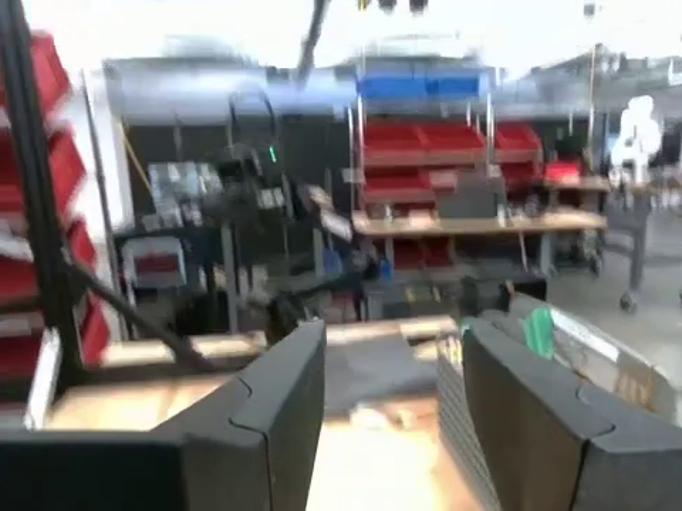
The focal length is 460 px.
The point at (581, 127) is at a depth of 3.85 m.
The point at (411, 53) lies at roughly 3.75 m from the camera.
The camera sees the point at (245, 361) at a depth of 0.83 m.
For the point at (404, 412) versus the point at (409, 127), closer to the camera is the point at (404, 412).
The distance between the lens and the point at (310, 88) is 3.76 m.
